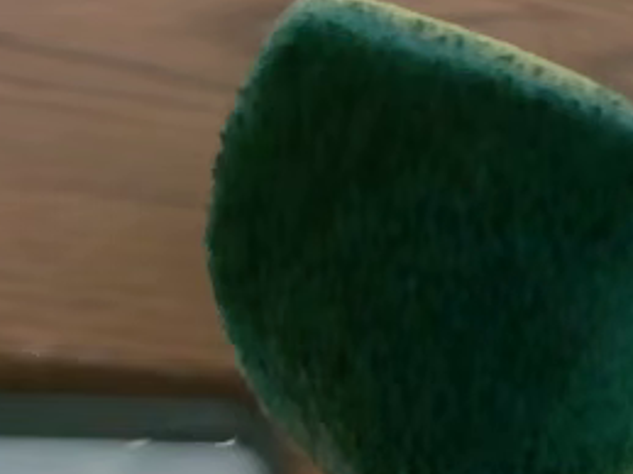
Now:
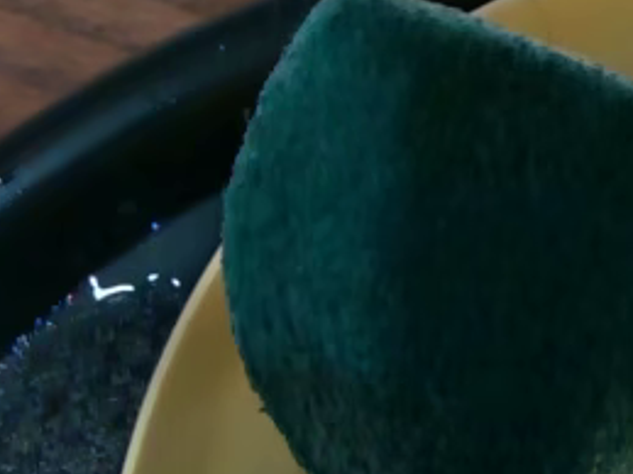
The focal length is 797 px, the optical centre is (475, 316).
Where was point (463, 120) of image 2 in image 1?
moved
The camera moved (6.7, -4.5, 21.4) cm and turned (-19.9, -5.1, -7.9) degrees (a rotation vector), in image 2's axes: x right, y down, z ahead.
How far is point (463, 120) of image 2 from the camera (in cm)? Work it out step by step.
Match in image 1: it moved, so can't triangulate
Depth ≈ 7.6 cm
